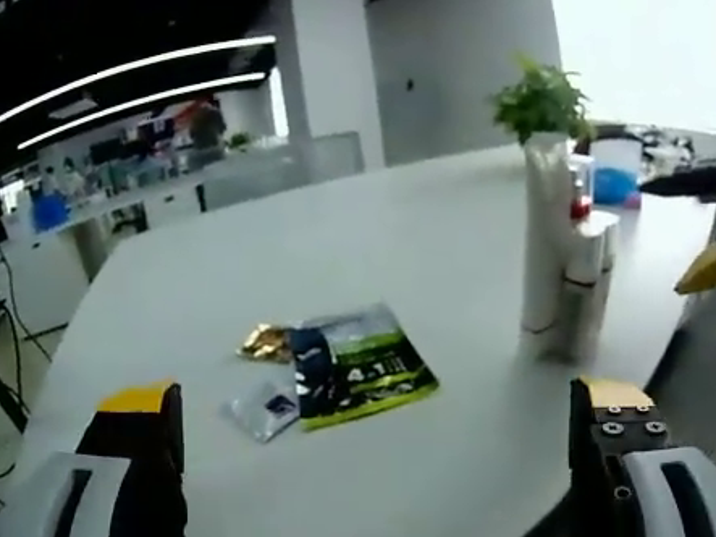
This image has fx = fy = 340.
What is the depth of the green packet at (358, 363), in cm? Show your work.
Physical size ≈ 11.3 cm
Opposite edges: (295, 379), (415, 349)
Size in pixels = √((415 − 295)² + (379 − 349)²) = 124 px
Depth = focal length × physical size ÷ size in pixels = 340 × 11.3 ÷ 124 = 31.0 cm
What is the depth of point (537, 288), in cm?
24.2
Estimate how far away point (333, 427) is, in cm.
23.4
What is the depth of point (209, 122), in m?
3.650
